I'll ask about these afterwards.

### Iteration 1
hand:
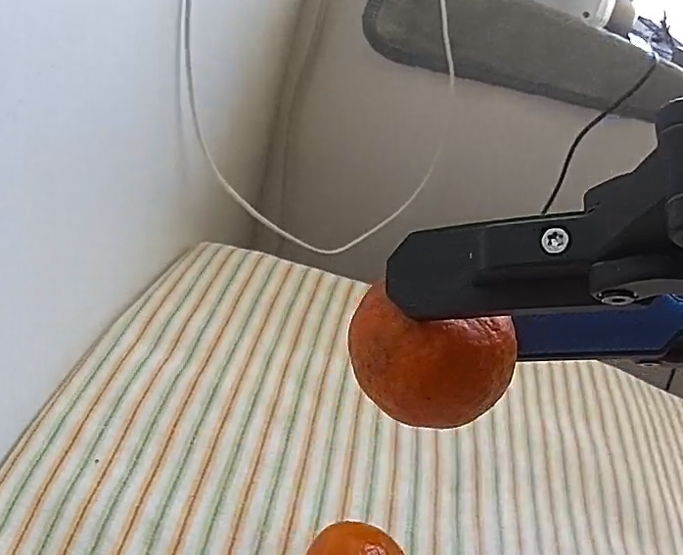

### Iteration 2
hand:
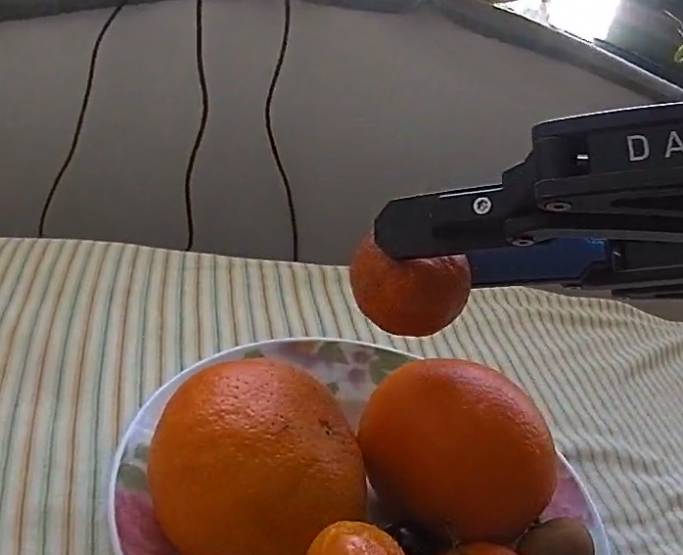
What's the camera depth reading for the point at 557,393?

~33.5 cm

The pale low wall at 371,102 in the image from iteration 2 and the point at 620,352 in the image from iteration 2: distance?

~28.1 cm

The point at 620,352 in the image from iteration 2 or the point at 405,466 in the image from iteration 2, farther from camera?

the point at 620,352 in the image from iteration 2

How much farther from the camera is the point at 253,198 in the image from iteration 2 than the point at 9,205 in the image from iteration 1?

34.8 cm

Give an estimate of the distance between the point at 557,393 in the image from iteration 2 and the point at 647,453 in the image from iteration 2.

~6.6 cm

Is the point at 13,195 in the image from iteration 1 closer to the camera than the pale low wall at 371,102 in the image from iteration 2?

yep

